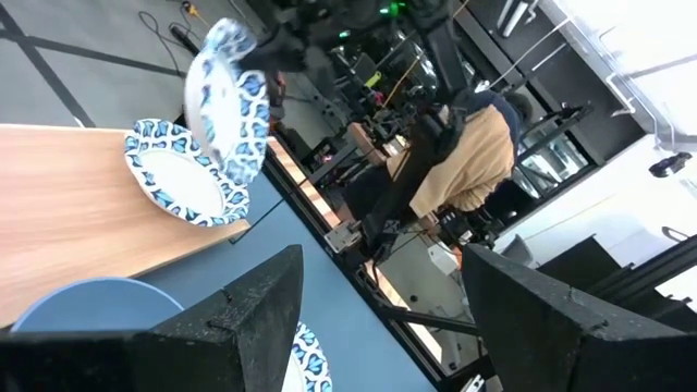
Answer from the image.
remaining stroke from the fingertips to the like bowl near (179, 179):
35.7 centimeters.
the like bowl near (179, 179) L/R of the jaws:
Left.
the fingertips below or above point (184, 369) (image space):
Above.
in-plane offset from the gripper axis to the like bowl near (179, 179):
Left: 24.5 centimeters; down: 8.1 centimeters.
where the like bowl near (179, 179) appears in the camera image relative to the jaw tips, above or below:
Above.
